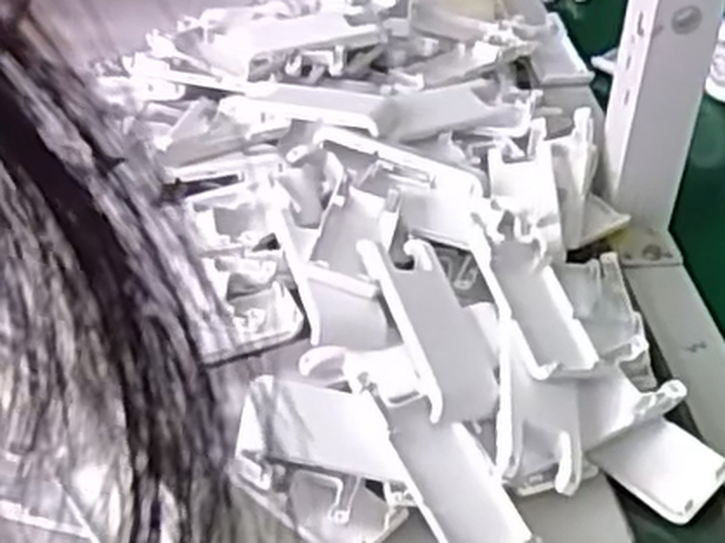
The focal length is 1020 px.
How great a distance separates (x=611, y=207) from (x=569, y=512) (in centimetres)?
22.8

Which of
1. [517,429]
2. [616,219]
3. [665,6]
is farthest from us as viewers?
[616,219]

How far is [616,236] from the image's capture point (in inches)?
24.60

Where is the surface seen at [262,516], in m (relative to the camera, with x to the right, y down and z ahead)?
(-0.045, 0.110, 0.459)

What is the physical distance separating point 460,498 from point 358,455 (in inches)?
1.95

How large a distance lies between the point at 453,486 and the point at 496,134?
0.900ft

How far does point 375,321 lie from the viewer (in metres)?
0.50

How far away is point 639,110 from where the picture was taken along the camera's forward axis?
0.60 metres

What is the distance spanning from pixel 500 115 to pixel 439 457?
0.28 meters

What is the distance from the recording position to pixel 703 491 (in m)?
0.47

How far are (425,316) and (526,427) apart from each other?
0.245 feet

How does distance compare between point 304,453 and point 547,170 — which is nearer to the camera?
point 304,453

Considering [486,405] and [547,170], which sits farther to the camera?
[547,170]

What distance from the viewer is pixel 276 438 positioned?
46.6 centimetres

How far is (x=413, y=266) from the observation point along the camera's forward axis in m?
0.52

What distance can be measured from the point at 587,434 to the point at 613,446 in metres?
0.01

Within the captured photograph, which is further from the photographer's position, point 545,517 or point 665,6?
point 665,6

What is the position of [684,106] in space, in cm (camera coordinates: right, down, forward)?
(18.3, -9.4, 58.9)

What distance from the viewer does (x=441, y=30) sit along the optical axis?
813mm

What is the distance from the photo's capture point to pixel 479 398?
48.2 centimetres

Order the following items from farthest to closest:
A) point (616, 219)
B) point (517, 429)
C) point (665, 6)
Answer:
point (616, 219), point (665, 6), point (517, 429)

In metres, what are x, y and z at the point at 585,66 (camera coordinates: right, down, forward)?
(0.173, -0.158, 0.800)

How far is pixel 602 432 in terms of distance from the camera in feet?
1.62
